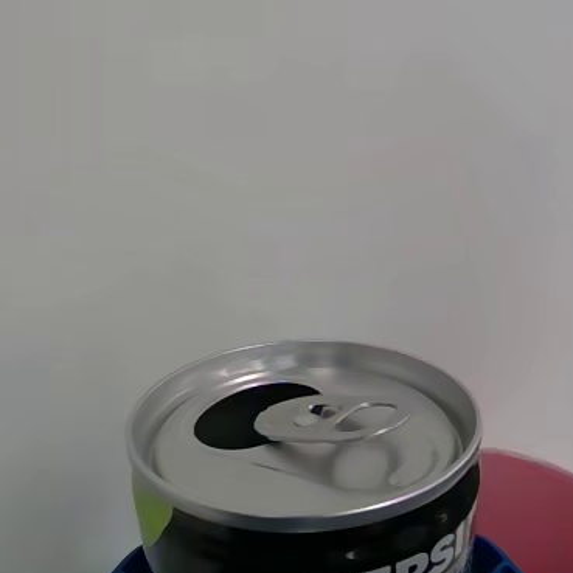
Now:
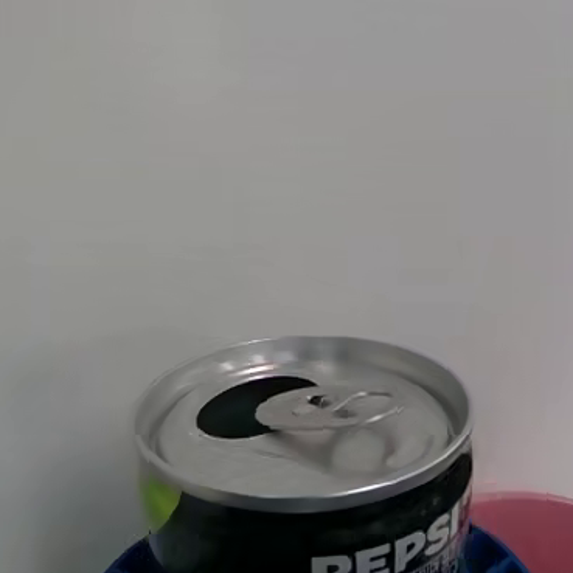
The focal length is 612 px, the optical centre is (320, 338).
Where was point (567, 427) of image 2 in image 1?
[526, 403]
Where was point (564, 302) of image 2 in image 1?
[523, 292]
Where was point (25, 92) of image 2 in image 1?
[195, 115]
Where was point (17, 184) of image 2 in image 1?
[182, 170]
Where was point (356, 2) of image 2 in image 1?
[384, 68]
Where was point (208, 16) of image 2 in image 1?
[298, 74]
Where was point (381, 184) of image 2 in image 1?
[393, 188]
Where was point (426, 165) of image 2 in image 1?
[423, 177]
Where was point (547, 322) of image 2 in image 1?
[509, 307]
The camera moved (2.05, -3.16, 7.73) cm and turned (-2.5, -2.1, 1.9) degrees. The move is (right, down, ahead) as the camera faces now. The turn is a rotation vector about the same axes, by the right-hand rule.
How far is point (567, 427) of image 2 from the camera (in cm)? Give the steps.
Same point in image 1: (526, 403)
Lens distortion: small
Without the rotation = (526, 403) rotated by (2.5, 2.1, -1.9) degrees = (552, 369)
Disparity in y = 369 - 427 = -58 px
Pixels from centre = 369 - 338 = 31 px
Depth = (focal length * move down - pixels from centre * move ahead) / disparity = (612 * (-3.16) - 31 * 7.73) / (-58) = (-1933.92 - 239.63) / (-58) = -2173.55 / (-58) = 37.5 cm
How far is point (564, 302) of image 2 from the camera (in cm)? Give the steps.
Same point in image 1: (523, 292)
Lens distortion: small
Without the rotation = (523, 292) rotated by (2.5, 2.1, -1.9) degrees = (547, 257)
Disparity in y = 257 - 302 = -45 px
Pixels from centre = 257 - 338 = -81 px
Depth = (focal length * move down - pixels from centre * move ahead) / disparity = (612 * (-3.16) - (-81) * 7.73) / (-45) = (-1933.92 - (-626.13)) / (-45) = -1307.79 / (-45) = 29.1 cm
